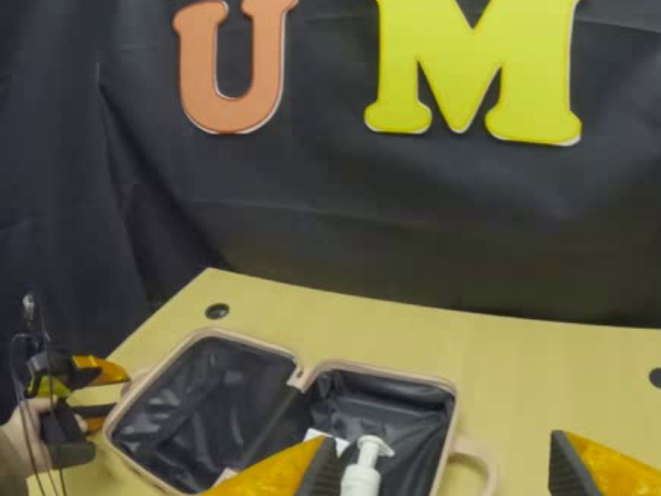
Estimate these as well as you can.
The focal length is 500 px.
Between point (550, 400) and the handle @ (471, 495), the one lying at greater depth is point (550, 400).
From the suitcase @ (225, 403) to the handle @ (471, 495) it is 0.353 m.
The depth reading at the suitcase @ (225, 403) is 0.649 m.
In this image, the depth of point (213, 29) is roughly 0.881 m.
